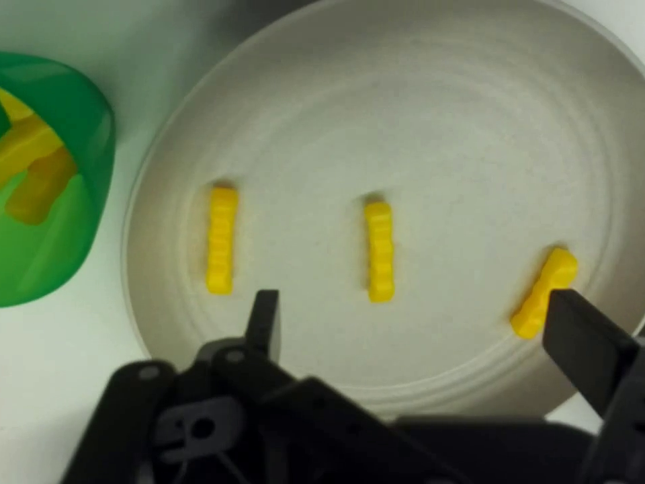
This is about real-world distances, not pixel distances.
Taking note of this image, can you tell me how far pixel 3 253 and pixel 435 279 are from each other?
0.19 m

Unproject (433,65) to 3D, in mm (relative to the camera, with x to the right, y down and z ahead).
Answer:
(45, -73, 204)

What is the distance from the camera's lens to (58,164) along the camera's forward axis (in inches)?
7.41

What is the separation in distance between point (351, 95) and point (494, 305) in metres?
0.14

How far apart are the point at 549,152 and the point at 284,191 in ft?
0.40

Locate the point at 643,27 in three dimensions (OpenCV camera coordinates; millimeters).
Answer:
(136, -91, 211)

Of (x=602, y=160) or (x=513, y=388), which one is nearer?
(x=602, y=160)

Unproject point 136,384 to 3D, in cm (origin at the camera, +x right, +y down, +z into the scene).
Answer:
(-3.9, 3.0, 10.2)

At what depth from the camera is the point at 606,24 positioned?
0.21 metres

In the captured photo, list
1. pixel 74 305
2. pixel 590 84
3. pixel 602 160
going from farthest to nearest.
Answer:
pixel 74 305, pixel 602 160, pixel 590 84

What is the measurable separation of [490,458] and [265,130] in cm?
16.0

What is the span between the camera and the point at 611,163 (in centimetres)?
22.4

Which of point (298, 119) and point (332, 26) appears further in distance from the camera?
point (298, 119)

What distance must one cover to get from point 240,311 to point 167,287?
0.04 meters

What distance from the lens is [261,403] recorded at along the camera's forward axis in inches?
3.72

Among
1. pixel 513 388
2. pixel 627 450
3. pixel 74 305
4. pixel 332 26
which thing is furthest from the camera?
pixel 513 388

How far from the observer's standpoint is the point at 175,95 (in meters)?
0.20

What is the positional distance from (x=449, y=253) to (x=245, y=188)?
10.7cm

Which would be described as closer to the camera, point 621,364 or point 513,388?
point 621,364

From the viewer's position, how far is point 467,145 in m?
0.22

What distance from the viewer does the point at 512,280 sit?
26.1 centimetres

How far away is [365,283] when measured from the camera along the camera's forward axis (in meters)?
0.25

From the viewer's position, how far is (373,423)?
0.09 metres
